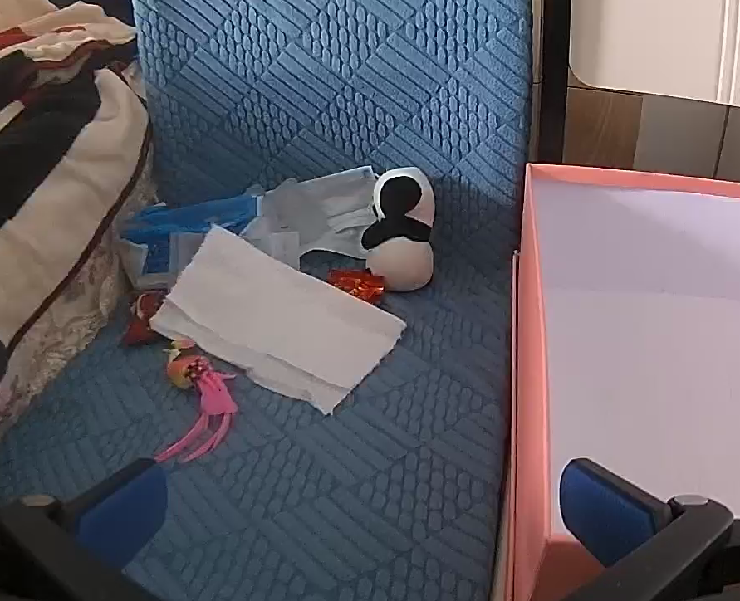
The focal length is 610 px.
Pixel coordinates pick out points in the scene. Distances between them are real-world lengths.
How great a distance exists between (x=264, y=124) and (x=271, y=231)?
0.335 feet

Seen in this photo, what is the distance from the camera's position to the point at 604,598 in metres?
0.062

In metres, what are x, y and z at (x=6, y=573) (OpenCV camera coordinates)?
(-0.054, 0.040, 0.072)

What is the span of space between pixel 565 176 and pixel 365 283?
0.634 feet

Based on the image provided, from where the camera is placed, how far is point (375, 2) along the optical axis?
471 mm

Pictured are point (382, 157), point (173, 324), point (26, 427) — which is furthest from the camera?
point (382, 157)

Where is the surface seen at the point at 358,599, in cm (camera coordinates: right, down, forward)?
(-0.6, 16.9, 31.9)

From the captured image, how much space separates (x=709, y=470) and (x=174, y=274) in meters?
0.456

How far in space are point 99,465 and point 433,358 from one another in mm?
267

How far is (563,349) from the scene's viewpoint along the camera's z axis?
0.478m

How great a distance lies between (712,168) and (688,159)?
0.075 metres

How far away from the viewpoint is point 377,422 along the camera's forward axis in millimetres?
427

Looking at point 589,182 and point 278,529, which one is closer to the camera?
point 278,529

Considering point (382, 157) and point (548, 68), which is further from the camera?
point (382, 157)

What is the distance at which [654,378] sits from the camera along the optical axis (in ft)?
1.455

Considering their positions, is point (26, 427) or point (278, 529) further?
point (26, 427)

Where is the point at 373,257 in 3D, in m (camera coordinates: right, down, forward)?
(0.003, -0.037, 0.529)

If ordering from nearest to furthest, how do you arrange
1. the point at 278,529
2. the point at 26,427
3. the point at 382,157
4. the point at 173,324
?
1. the point at 278,529
2. the point at 26,427
3. the point at 173,324
4. the point at 382,157

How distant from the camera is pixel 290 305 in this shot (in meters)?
0.506

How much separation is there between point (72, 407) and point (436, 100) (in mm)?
396

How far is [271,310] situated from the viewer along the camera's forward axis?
503 millimetres

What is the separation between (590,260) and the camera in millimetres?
518

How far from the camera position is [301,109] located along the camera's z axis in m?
0.543
